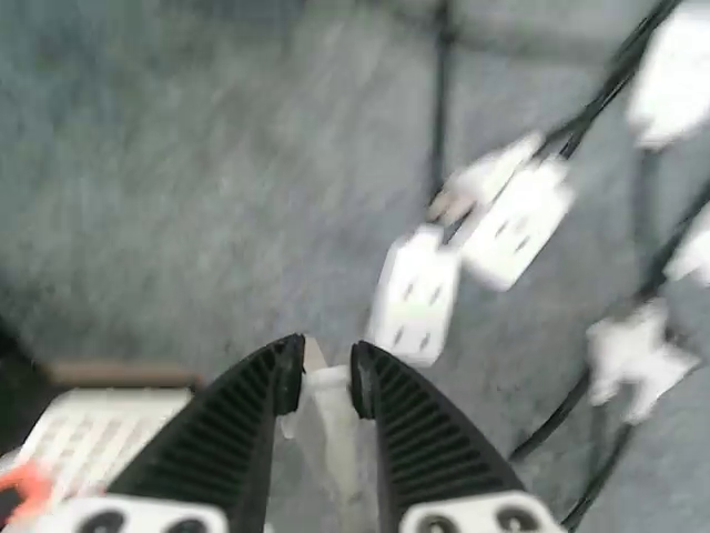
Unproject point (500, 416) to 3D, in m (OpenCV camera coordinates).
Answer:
(0.067, 0.075, 0.250)

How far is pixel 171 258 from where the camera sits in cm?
20.9

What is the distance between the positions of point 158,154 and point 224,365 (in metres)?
0.093

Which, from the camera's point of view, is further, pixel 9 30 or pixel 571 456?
pixel 571 456

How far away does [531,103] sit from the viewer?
0.223 metres

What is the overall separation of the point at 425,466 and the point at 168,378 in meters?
0.165

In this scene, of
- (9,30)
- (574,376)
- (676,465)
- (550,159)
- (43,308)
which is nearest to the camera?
(9,30)

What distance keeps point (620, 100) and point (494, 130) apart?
0.201ft

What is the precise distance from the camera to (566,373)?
9.88 inches

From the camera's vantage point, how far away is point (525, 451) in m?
0.254

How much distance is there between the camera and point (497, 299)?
0.237m

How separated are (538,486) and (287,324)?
0.521 ft

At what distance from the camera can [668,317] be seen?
25.3 cm

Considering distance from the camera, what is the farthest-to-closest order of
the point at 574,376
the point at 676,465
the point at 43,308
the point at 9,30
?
the point at 676,465 → the point at 574,376 → the point at 43,308 → the point at 9,30

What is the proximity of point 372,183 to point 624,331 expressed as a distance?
0.457ft

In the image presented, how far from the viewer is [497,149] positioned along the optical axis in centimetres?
22.4

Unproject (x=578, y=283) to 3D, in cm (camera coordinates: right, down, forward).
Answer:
(10.3, 0.8, 24.3)

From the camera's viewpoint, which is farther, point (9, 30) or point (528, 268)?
point (528, 268)

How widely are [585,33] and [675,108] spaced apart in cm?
5.1

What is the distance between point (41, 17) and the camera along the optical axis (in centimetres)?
18.5

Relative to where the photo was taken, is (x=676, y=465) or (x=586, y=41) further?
(x=676, y=465)

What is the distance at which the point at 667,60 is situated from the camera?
0.705 ft

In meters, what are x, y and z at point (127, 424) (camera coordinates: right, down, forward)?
(-0.097, 0.064, 0.205)
